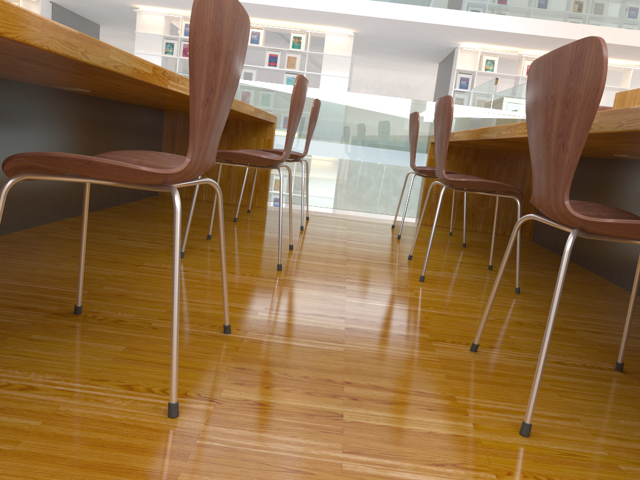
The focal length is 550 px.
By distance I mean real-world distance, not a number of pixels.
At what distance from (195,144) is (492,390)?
0.78m

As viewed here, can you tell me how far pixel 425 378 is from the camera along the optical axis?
118 cm

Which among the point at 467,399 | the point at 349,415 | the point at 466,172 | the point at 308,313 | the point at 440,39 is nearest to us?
the point at 349,415

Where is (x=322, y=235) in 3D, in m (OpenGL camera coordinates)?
(0.01, 0.02, -2.85)

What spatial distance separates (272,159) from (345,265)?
1.75ft

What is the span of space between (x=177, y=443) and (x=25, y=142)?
5.56 feet

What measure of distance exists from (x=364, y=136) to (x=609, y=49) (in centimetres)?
638

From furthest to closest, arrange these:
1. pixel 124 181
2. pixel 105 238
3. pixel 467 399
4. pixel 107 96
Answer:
pixel 107 96, pixel 105 238, pixel 467 399, pixel 124 181

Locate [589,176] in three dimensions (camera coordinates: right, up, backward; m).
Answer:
(1.40, 0.33, -2.89)

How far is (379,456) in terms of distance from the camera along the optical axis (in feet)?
2.82

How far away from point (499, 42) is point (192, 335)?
8662 mm

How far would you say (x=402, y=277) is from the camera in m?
2.11

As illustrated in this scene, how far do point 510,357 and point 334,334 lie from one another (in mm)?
441

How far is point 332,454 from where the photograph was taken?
0.85 m

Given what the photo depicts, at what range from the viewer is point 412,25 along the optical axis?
825 cm

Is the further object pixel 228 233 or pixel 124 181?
pixel 228 233

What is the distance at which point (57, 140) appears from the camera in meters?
2.33

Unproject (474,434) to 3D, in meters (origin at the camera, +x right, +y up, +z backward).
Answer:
(0.27, -0.34, -0.97)

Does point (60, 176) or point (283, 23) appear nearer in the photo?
point (60, 176)

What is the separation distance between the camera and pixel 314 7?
8.00 m

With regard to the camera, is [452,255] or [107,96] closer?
[107,96]

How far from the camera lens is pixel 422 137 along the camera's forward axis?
3.75 metres

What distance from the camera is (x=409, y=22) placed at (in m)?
8.04
